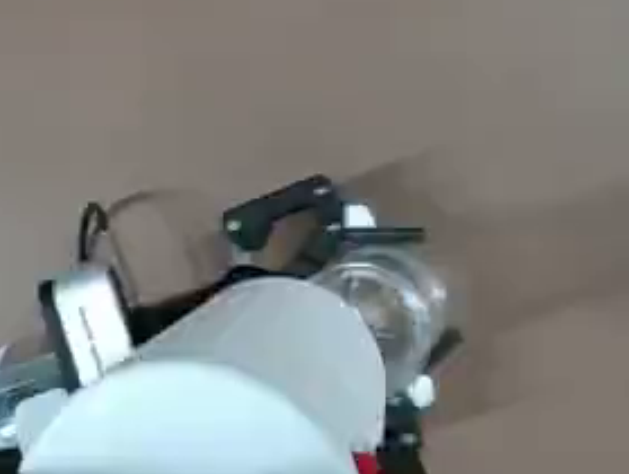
* **viewer distance to the spot at pixel [548, 93]:** 476 mm.
* **farther object (the spot at pixel [625, 357] | the spot at pixel [316, 303]):** The spot at pixel [625, 357].
* **camera depth of the spot at pixel [562, 14]:** 472 mm.
* **real distance the spot at pixel [562, 14] to the spot at pixel [185, 258]:** 251 mm.
* **range to the spot at pixel [185, 258]:** 514 mm.
